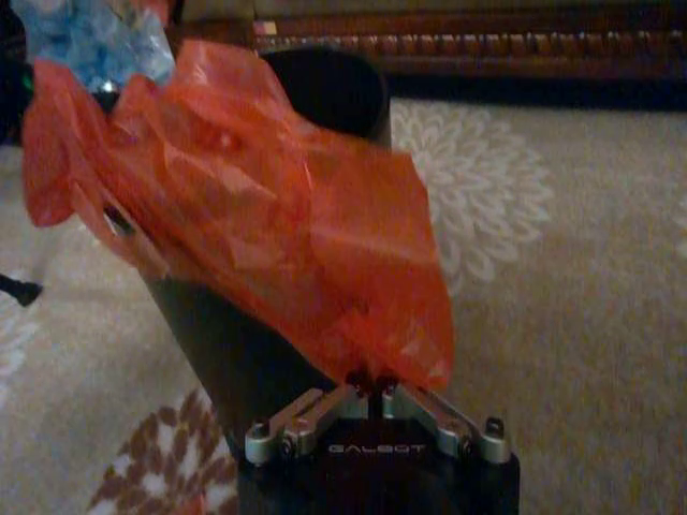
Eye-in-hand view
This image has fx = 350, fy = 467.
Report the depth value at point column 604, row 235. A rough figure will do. Approximately 51 cm.
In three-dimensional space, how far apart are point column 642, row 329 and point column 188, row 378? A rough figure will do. Approximately 56 cm.
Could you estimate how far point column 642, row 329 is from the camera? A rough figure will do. Approximately 41 cm.
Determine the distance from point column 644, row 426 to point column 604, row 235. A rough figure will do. Approximately 23 cm.
